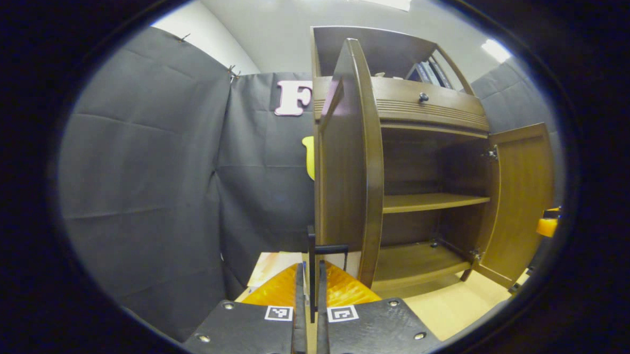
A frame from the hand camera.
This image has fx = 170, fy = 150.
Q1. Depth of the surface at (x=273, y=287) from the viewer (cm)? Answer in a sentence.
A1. That's 9 cm.

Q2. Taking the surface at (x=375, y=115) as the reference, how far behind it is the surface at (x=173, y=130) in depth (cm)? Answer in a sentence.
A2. The surface at (x=173, y=130) is farther by 47 cm.

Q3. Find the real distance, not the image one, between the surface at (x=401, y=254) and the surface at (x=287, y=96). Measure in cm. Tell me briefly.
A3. Around 128 cm.

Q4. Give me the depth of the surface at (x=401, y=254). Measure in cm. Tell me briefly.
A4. Close to 59 cm.

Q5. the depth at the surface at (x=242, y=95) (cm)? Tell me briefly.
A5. Close to 105 cm.

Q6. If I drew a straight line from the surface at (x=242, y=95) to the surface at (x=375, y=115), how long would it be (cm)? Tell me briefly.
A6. roughly 125 cm

